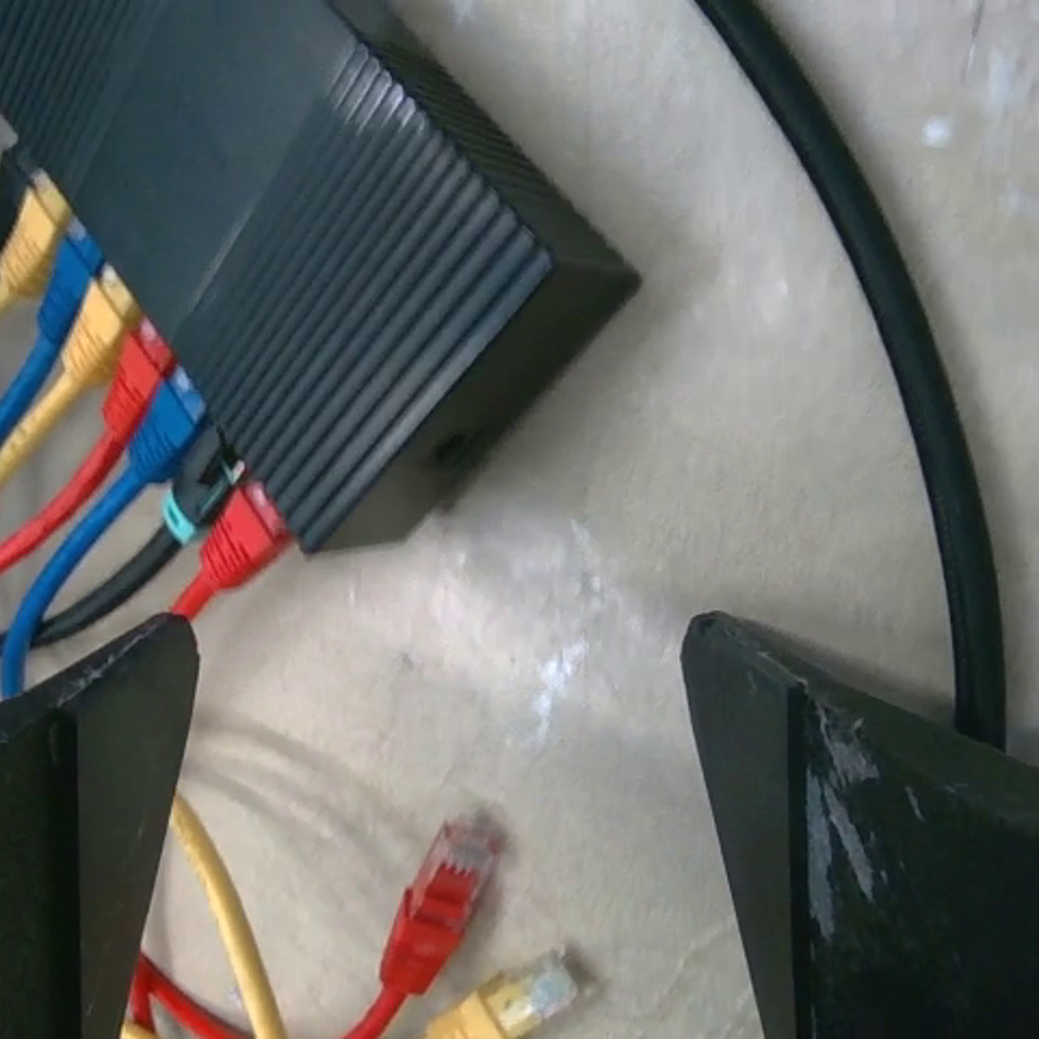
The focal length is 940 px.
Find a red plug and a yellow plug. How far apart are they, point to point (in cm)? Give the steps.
Red plug: pixel (468, 845), depth ≈ 18.6 cm
Yellow plug: pixel (524, 996), depth ≈ 18.5 cm
Gap in the image plane ≈ 3.2 cm
Depth gap = 18.6 - 18.5 = 0.1 cm
Straight-line distance = √(gap in the image plane² + depth gap²) = √(3.2² + 0.1²) = 3.2 cm
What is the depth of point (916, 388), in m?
0.121
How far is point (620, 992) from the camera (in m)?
0.179
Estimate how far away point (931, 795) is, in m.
0.077
